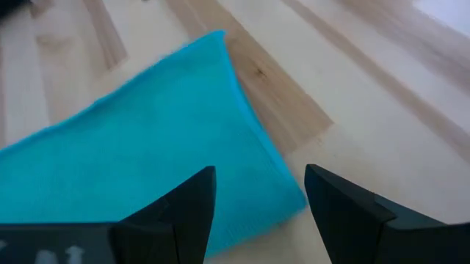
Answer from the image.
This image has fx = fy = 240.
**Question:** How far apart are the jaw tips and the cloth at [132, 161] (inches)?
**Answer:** approx. 3.8 inches

